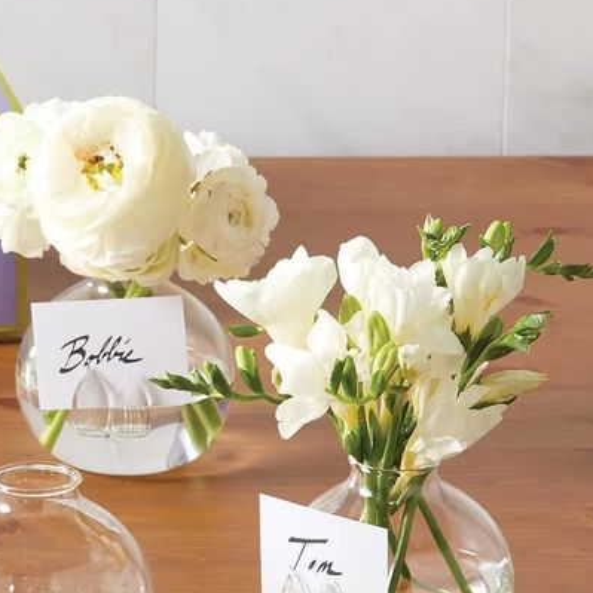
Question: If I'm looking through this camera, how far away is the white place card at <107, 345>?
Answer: approximately 1259 mm

